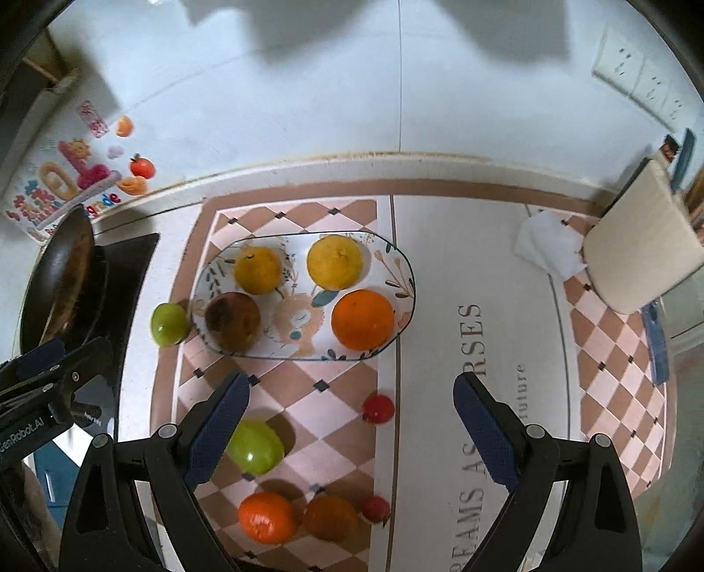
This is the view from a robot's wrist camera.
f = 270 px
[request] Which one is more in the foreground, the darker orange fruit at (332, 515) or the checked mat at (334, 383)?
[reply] The darker orange fruit
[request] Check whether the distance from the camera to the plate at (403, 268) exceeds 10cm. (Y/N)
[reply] Y
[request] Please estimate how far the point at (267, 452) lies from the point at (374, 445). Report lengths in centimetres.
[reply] Roughly 11.2cm
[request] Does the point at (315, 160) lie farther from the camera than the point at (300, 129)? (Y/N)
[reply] Y
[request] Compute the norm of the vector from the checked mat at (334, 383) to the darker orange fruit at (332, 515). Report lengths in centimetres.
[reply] Roughly 14.6cm
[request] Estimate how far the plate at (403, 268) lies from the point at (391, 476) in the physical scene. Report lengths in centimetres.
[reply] Roughly 23.4cm
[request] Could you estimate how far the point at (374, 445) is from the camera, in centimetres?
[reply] Roughly 26.1cm
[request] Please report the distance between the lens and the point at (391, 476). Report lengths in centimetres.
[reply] Roughly 24.5cm
